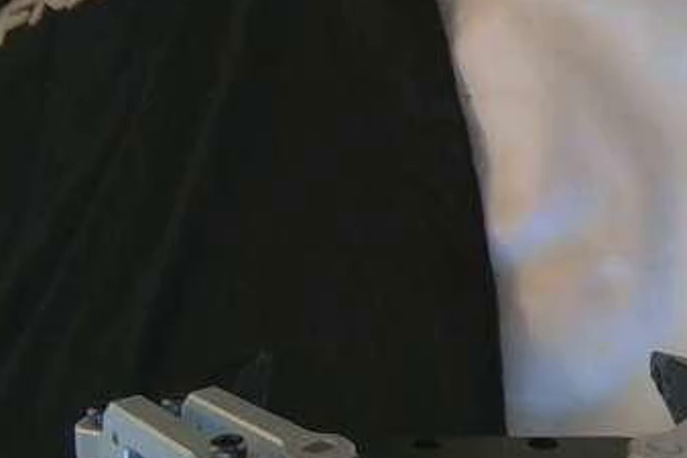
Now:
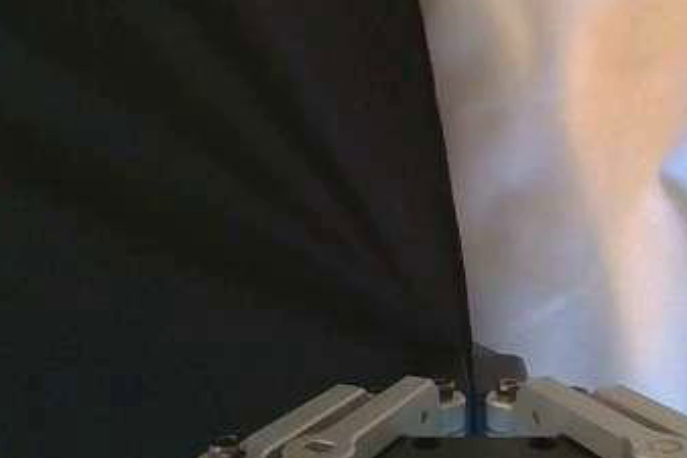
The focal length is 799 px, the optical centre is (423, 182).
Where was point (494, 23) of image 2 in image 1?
[596, 179]
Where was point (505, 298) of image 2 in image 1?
out of view
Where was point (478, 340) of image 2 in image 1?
out of view
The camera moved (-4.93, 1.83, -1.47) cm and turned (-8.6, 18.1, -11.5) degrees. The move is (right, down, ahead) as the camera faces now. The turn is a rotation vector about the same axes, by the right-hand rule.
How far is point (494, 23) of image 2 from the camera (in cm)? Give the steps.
Match in image 1: (596, 179)
Lens distortion: small
Without the rotation = (596, 179) rotated by (8.6, -18.1, 11.5) degrees = (352, 68)
Parallax in x = 352 - 494 = -142 px
Pixels from centre = 352 - 423 = -71 px
Depth = (focal length * move right - pixels from centre * move ahead) / parallax = (799 * (-4.93) - (-71) * (-1.47)) / (-142) = (-3939.07 - 104.37) / (-142) = -4043.44 / (-142) = 28.5 cm
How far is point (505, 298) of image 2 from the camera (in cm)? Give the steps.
Match in image 1: out of view, so can't triangulate
Estimated depth ~ 26.4 cm
